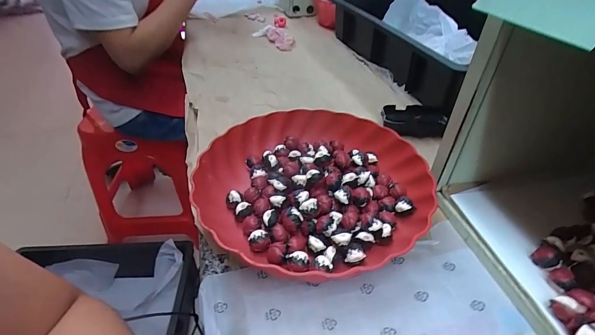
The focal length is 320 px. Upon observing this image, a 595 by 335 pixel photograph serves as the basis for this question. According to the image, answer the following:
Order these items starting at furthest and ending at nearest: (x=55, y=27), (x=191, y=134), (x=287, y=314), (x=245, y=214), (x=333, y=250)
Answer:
(x=55, y=27) → (x=191, y=134) → (x=245, y=214) → (x=333, y=250) → (x=287, y=314)

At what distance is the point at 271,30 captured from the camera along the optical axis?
28.20 inches

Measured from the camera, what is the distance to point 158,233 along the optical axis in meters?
1.102

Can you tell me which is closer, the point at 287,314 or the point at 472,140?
the point at 287,314

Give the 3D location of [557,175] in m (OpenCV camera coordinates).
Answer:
(0.290, 0.009, 0.357)

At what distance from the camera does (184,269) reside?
0.968 metres

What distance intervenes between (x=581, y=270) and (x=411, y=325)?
0.488ft

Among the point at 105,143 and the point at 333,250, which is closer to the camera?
the point at 333,250

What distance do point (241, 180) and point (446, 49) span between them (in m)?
0.372

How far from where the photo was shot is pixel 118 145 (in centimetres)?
91.2

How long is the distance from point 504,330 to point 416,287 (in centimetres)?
7.0

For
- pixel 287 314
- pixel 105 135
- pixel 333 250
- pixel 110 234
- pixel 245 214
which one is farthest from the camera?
pixel 110 234

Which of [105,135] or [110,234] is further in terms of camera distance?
[110,234]

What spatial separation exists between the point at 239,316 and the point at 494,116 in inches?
11.61

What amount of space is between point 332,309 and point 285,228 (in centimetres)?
8.4

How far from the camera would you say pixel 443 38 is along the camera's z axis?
522 mm

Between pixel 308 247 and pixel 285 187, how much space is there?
7.1 centimetres

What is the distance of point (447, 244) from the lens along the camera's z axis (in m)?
0.320

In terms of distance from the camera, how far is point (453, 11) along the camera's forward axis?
2.187 ft

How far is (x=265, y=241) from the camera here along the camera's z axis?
0.999 feet

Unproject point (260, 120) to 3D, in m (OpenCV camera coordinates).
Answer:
(-0.047, -0.060, 0.408)

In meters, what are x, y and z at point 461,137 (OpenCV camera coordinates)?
(0.161, -0.030, 0.313)

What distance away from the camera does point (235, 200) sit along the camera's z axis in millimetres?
347
